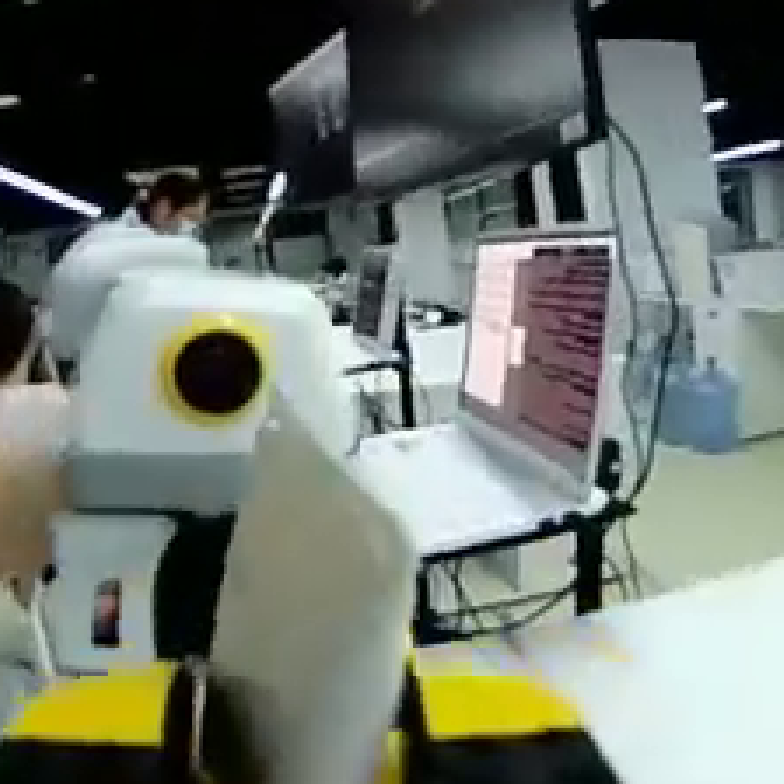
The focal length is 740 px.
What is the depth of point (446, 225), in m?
5.03
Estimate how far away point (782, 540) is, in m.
2.05
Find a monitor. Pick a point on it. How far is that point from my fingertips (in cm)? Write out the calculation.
Where the fingertips would meet: pixel (357, 635), depth ~ 12.8 cm
Monitor: pixel (533, 372), depth ~ 71.1 cm
Ahead = object depth - fingertip depth = 71.1 - 12.8 = 58.3 cm
Right of the fingertips ~ 22.7 cm
Down from the fingertips ~ -1.9 cm
Total distance = sqrt(ahead**2 + right**2 + down**2) = sqrt(58.3**2 + 22.7**2 + (-1.9)**2) = 62.6 cm
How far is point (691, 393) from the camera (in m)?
3.21
